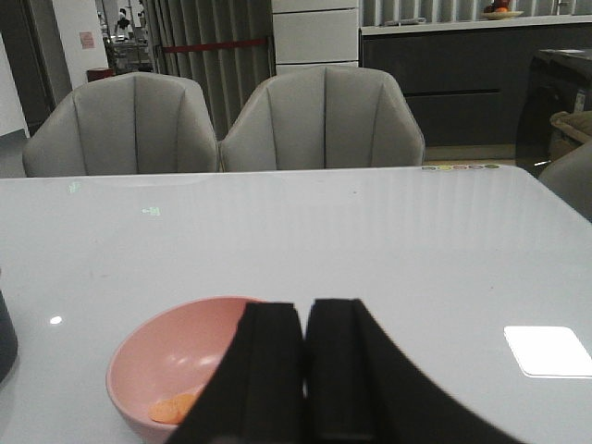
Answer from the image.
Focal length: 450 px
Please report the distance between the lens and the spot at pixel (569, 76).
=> ~171.6 centimeters
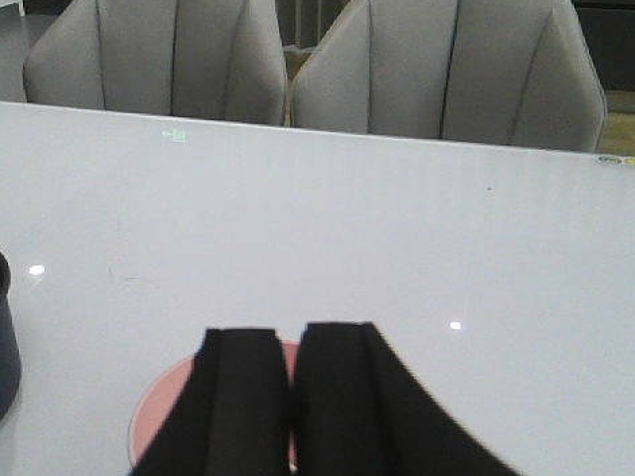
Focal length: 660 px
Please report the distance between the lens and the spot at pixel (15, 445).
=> ~41.8 centimeters
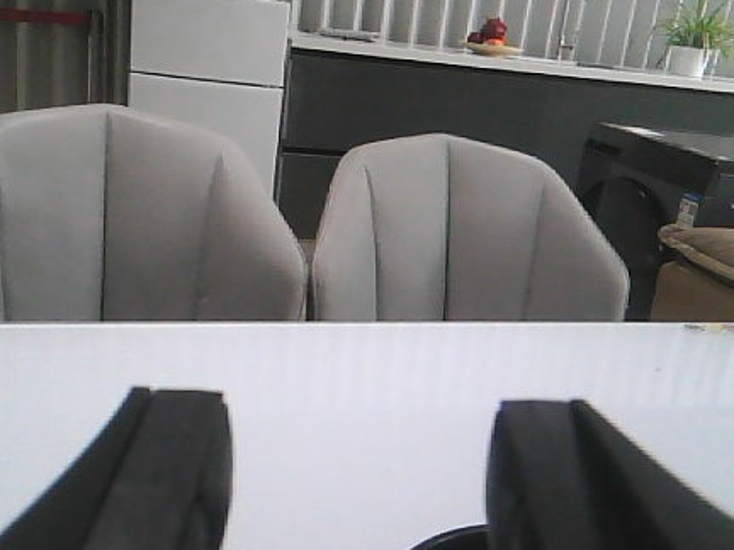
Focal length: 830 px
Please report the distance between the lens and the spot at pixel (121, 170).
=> ~112.4 centimeters
